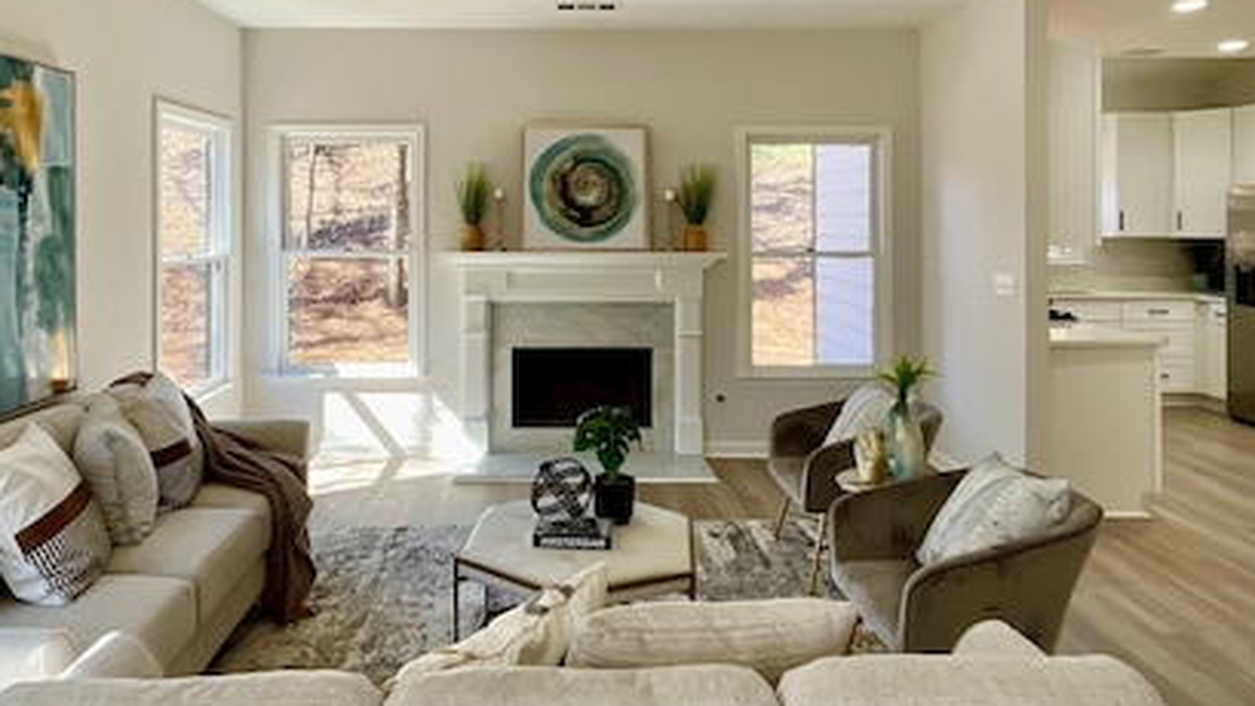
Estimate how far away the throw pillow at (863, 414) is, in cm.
376.0
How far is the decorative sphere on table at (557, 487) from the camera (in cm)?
314.1
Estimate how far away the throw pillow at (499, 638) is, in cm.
162.0
